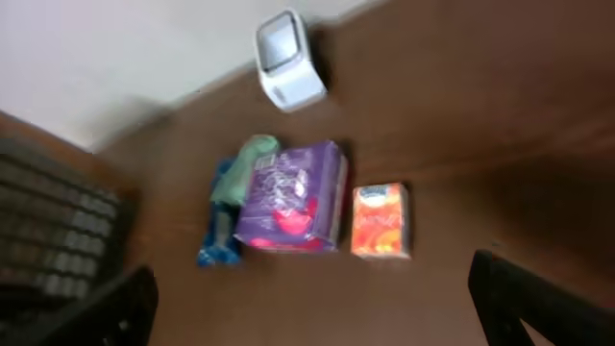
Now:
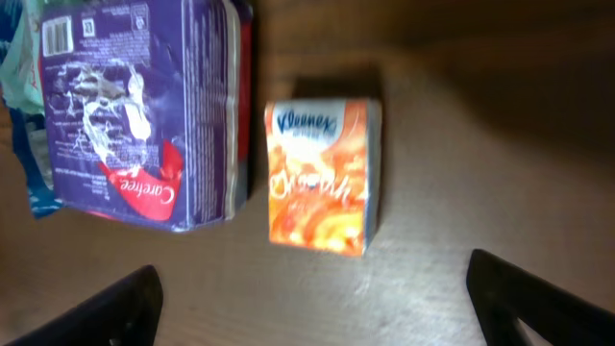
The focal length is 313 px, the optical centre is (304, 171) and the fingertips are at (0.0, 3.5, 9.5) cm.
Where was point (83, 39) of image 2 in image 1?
[279, 160]
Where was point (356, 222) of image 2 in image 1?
[396, 233]
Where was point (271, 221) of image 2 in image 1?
[353, 240]
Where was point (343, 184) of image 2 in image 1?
[390, 217]
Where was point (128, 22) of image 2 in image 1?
[302, 154]
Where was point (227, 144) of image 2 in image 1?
[335, 205]
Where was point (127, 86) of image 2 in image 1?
[296, 176]
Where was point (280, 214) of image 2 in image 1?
[358, 236]
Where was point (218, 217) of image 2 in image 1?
[326, 236]
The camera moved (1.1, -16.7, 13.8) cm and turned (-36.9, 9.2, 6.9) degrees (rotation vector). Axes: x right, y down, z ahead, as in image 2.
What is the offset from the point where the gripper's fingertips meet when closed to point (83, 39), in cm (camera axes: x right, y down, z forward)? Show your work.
In image 1: (279, 160)
Lens distortion: small
With the camera's turn undone = (279, 160) rotated by (36.9, -9.2, -6.9) degrees = (194, -78)
Parallax in y = -78 - 39 = -117 px
Pixels from centre = -78 - 171 = -249 px
Depth = (focal length * move down - pixels from centre * move ahead) / parallax = (313 * (-16.7) - (-249) * 13.8) / (-117) = (-5227.1 - (-3436.2)) / (-117) = -1790.9 / (-117) = 15.3 cm
Right of the camera ~ -11.0 cm
Down from the camera ~ -6.5 cm
Offset = (right, down, depth) - fingertips = (-11.0, -6.5, 15.3) - (0.0, 3.5, 9.5) = (-11.0, -10.0, 5.8) cm
Between the fingers? no
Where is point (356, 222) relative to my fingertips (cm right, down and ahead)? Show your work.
In image 1: (396, 233)
Lens distortion: small
With the camera's turn undone = (396, 233) rotated by (36.9, -9.2, -6.9) degrees = (342, 12)
Parallax in y = 12 - 222 = -210 px
Pixels from centre = 12 - 171 = -159 px
Depth = (focal length * move down - pixels from centre * move ahead) / parallax = (313 * (-16.7) - (-159) * 13.8) / (-210) = (-5227.1 - (-2194.2)) / (-210) = -3032.9 / (-210) = 14.4 cm
Right of the camera = (x - centre x) * depth / focal length = (356 - 304) * 14.4 / 313 = 2.4 cm
Down from the camera = (y - centre y) * depth / focal length = (222 - 171) * 14.4 / 313 = 2.3 cm
Offset = (right, down, depth) - fingertips = (2.4, 2.3, 14.4) - (0.0, 3.5, 9.5) = (2.4, -1.2, 4.9) cm
Between the fingers? no
